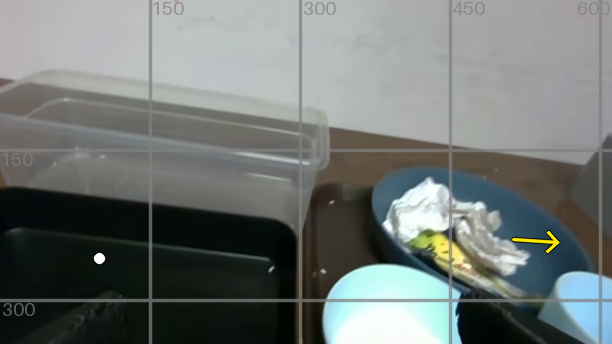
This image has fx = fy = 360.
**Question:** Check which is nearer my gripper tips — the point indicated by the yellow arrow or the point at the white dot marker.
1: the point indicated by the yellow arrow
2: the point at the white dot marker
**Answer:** 2: the point at the white dot marker

